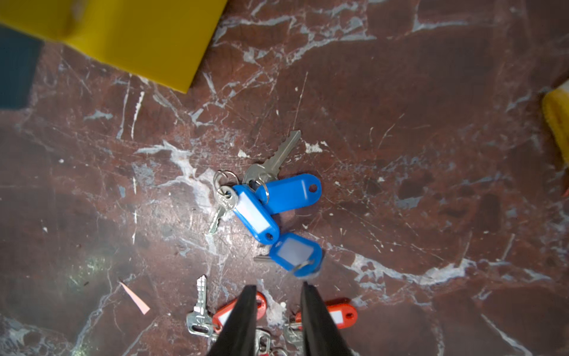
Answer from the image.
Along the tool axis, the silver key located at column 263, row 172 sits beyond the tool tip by 67 mm.
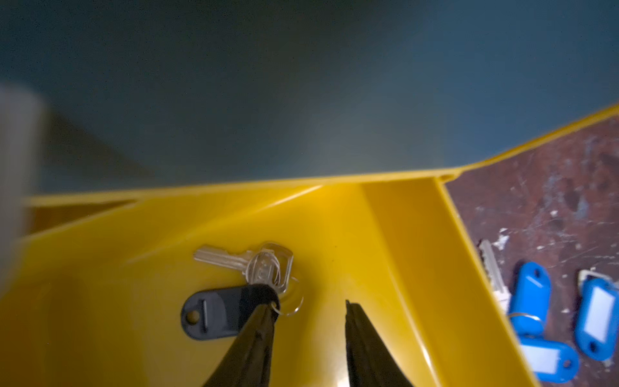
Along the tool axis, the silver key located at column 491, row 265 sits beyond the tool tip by 45 mm.
